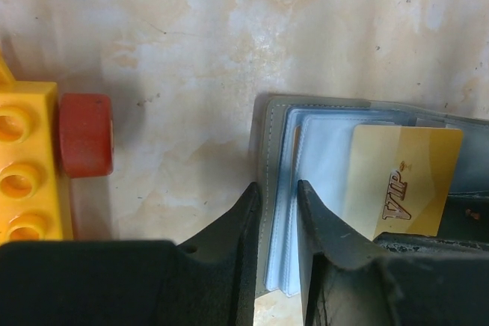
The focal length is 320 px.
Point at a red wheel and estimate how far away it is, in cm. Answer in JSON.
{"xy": [86, 139], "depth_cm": 9.3}
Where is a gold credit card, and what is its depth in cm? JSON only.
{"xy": [403, 157], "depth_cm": 15.8}
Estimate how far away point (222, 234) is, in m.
0.09
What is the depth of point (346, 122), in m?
0.15
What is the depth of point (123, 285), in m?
0.03
